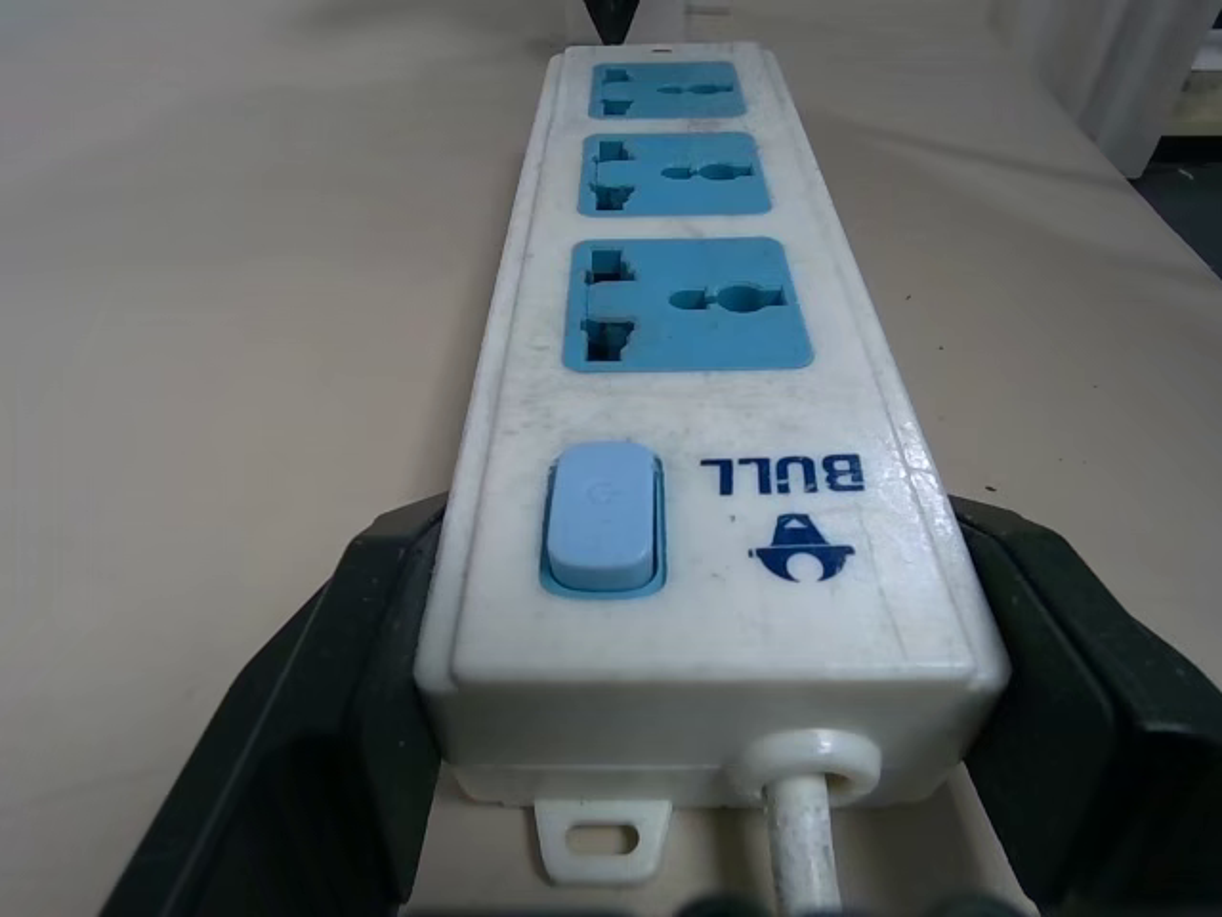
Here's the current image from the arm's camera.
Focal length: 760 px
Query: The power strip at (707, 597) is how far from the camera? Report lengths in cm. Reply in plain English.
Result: Somewhere near 7 centimeters.
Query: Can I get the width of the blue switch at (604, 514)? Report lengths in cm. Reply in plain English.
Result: 1 centimeter wide.
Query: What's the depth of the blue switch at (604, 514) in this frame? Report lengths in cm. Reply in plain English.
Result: That's 8 centimeters.
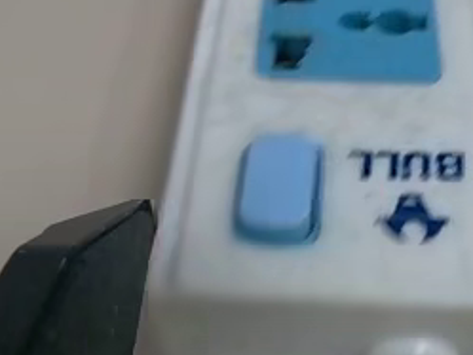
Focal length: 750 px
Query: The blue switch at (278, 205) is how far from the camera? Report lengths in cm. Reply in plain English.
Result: Somewhere near 11 centimeters.
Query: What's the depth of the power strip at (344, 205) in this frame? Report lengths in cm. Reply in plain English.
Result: That's 12 centimeters.
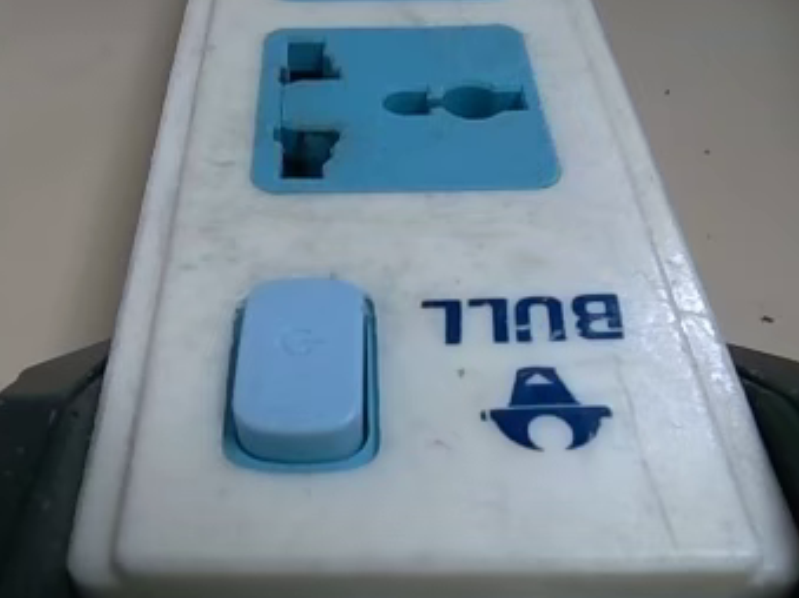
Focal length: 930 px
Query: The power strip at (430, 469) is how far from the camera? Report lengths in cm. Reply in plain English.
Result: Somewhere near 7 centimeters.
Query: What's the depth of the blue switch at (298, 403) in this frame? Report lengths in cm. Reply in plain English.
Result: That's 8 centimeters.
